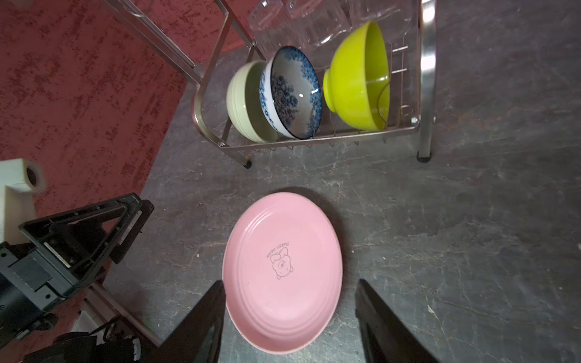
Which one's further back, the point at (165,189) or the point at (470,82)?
The point at (165,189), by depth.
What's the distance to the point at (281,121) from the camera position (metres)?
Approximately 0.260 m.
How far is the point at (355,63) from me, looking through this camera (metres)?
Looks like 0.202 m.
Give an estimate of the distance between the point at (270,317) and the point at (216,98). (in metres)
0.538 m
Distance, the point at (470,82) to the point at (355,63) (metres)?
About 0.199 m, straight-line.
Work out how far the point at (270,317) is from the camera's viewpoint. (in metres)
The camera is 0.297 m from the point at (270,317).
